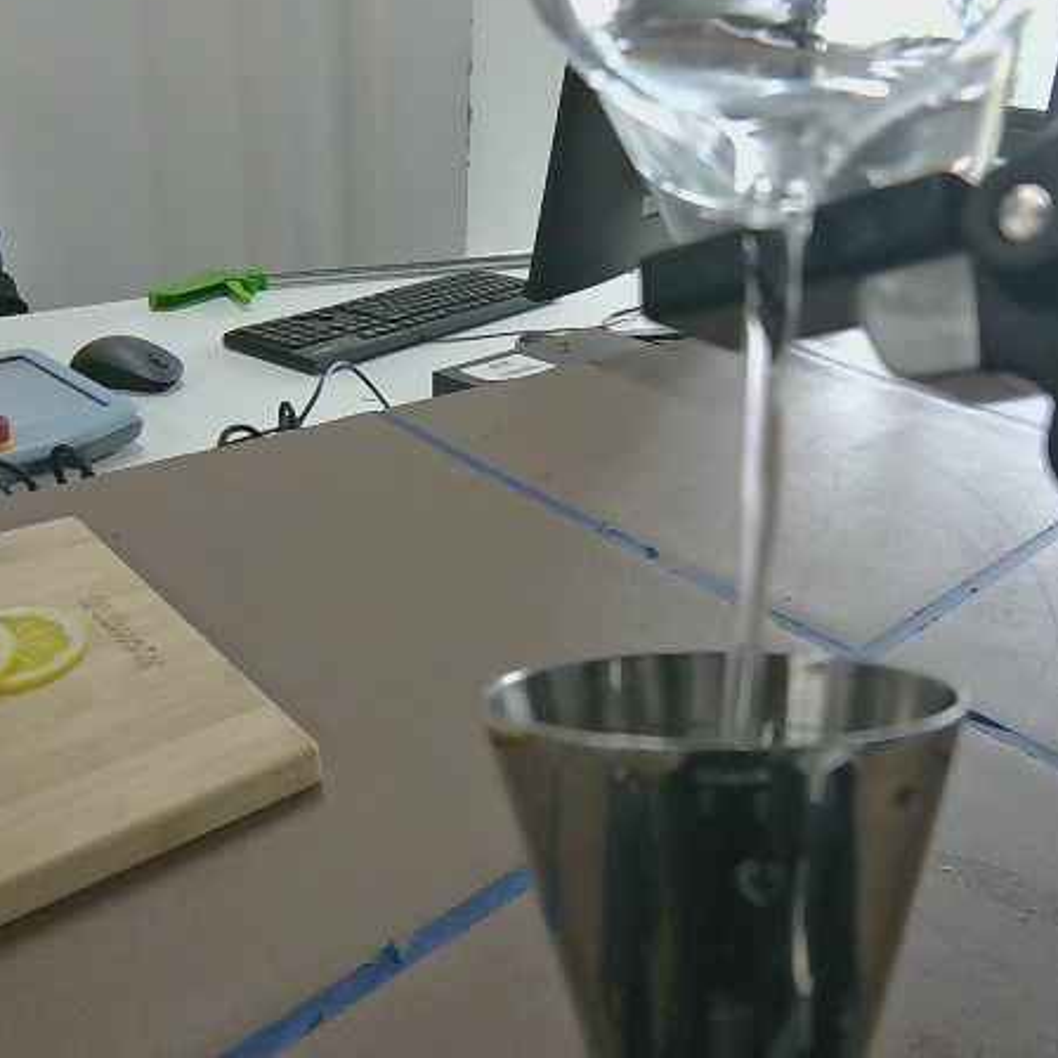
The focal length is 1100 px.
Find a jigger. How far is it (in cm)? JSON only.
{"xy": [728, 874], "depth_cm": 9.4}
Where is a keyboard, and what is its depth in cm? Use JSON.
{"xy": [367, 327], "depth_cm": 122.6}
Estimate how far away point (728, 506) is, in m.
0.67
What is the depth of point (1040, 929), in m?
0.38
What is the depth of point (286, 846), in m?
0.38
